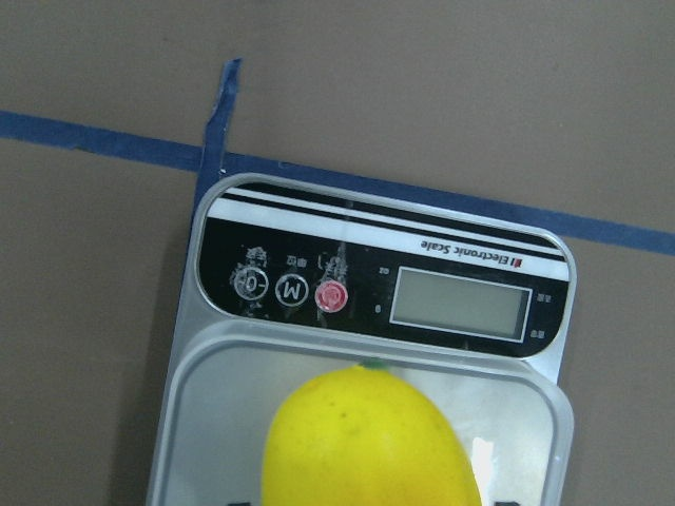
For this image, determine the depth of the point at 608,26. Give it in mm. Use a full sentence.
The estimated depth of the point at 608,26 from the camera is 207 millimetres.
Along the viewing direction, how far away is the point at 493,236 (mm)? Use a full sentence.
The point at 493,236 has a depth from the camera of 186 millimetres.
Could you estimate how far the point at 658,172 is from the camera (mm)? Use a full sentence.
The range from the camera to the point at 658,172 is 215 millimetres.
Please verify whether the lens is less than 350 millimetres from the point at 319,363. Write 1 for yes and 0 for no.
1
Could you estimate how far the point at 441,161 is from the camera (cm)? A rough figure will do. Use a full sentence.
In this image, the depth of the point at 441,161 is roughly 20 centimetres.
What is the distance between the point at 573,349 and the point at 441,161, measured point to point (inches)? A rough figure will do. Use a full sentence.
Measured in 3D, the distance from the point at 573,349 to the point at 441,161 is 4 inches.
